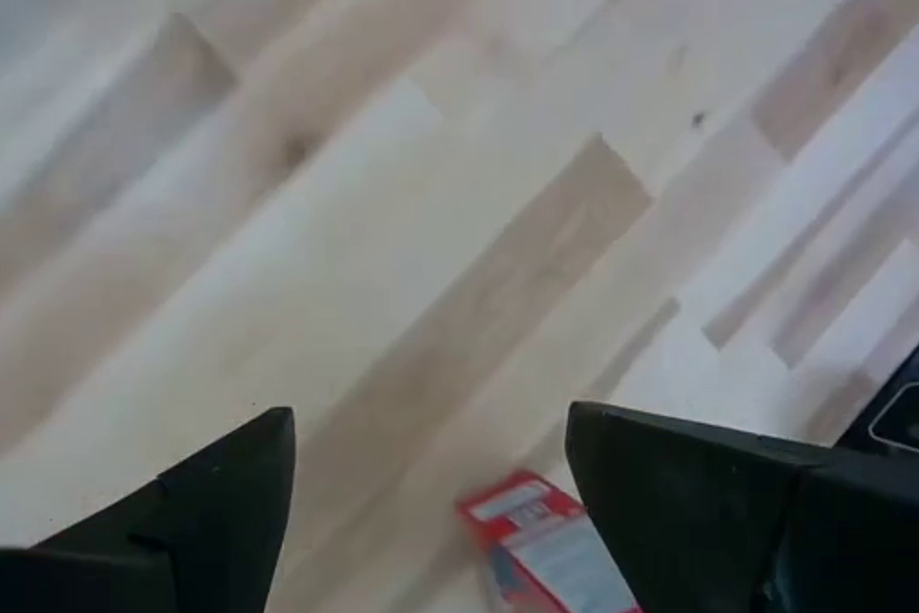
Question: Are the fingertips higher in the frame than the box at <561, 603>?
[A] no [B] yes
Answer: [B]

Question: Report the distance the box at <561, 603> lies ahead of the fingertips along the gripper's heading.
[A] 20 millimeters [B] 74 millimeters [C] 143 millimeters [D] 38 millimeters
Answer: [B]

